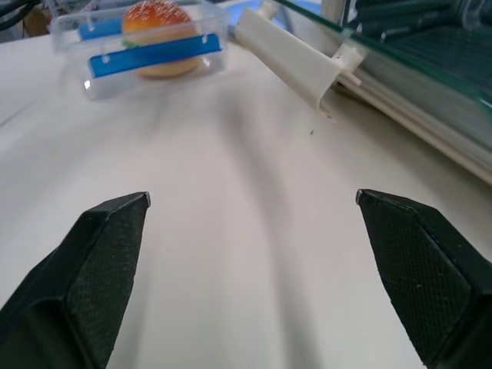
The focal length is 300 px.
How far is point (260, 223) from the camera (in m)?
0.20
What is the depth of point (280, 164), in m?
0.24
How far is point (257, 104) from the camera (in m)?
0.32
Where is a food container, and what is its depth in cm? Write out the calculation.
Position in the image: (147, 47)
Endpoints: (68, 58), (226, 30)
Size in the image = √((226 - 68)² + (58 - 30)²) = 160 px
Physical size ≈ 17.8 cm
Distance = focal length · physical size / size in the image = 300 · 17.8 / 160 = 33.4 cm
